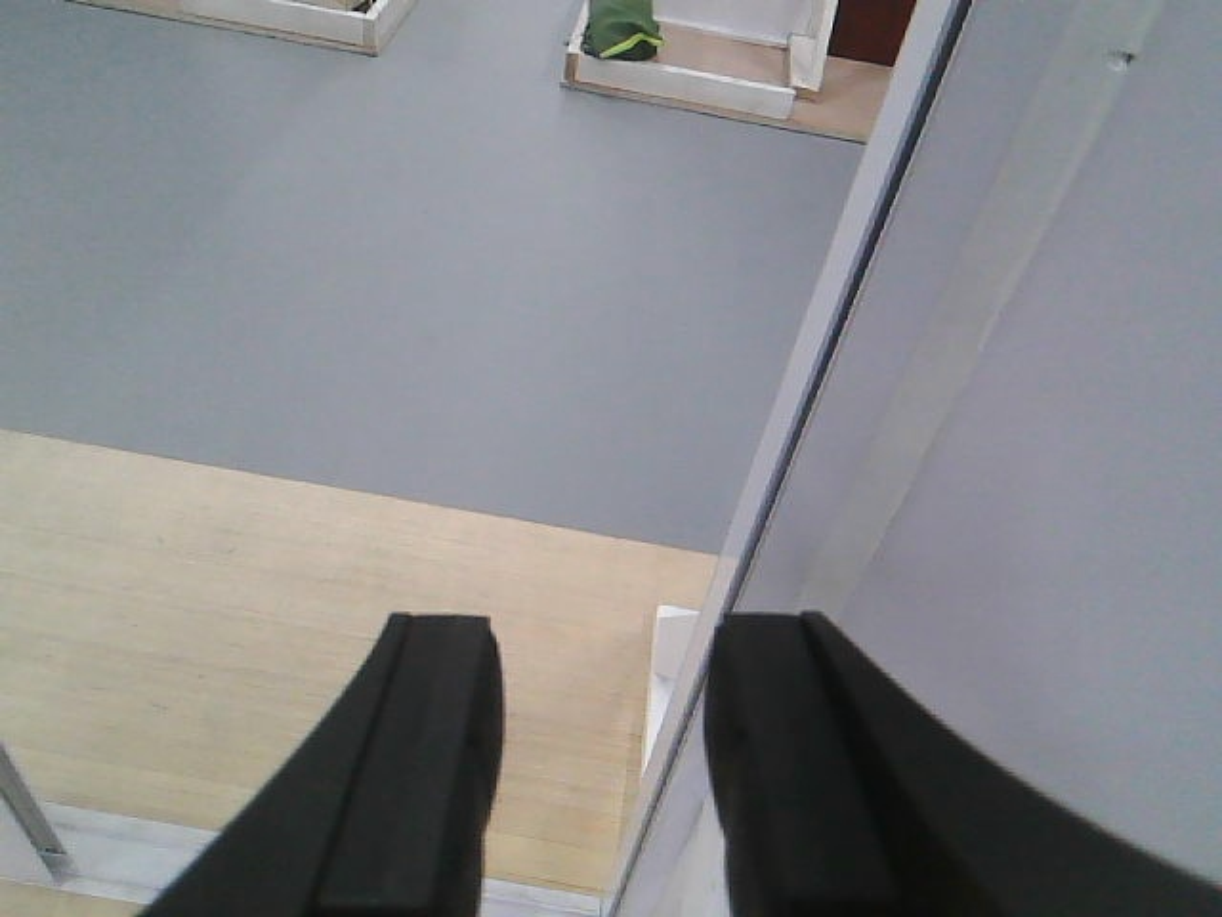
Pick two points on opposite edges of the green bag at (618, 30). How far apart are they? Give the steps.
Actual size ~ 19.4 cm
Edge pixels: (585, 30), (659, 30)
Size in pixels = 659 - 585 = 74 px
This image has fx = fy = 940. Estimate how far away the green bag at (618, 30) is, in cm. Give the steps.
Distance = focal length * actual size / size in pixels = 940 * 19.4 / 74 = 246.4 cm
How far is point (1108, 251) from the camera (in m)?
0.326
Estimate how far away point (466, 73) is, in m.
2.489
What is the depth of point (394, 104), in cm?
230.7
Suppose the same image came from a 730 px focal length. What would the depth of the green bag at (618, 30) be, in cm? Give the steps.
Distance = focal length * actual size / size in pixels = 730 * 19.4 / 74 = 191.4 cm
